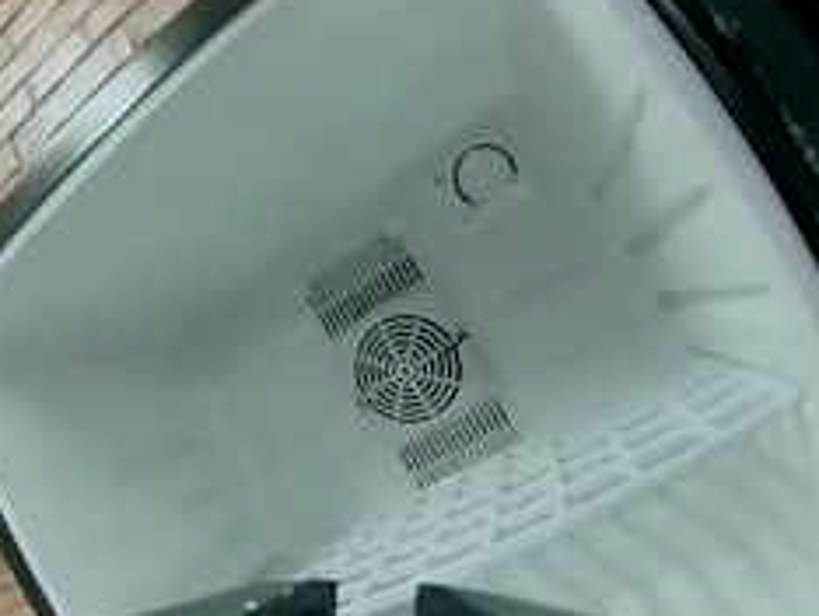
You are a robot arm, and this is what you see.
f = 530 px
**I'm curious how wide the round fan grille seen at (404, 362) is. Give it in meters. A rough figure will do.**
Around 0.08m across.

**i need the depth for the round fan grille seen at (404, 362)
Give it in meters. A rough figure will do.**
The camera is 0.39m from the round fan grille seen at (404, 362).

